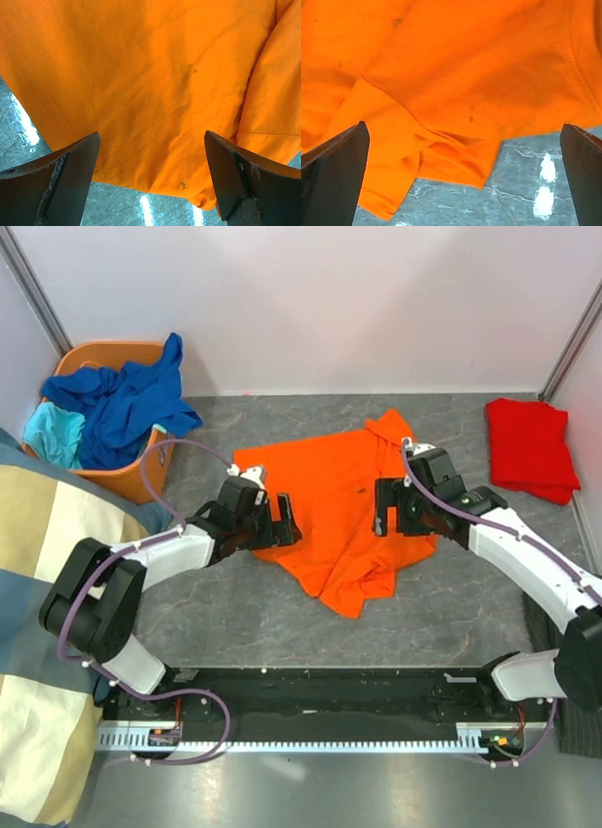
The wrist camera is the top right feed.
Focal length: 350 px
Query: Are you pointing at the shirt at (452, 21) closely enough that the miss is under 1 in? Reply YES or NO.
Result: NO
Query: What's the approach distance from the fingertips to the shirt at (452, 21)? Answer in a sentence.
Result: The axial distance from the jaws to the shirt at (452, 21) is 12 cm.
